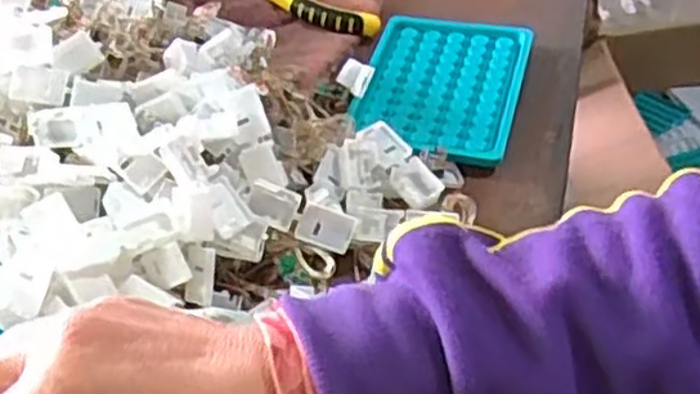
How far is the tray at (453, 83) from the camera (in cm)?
53.8
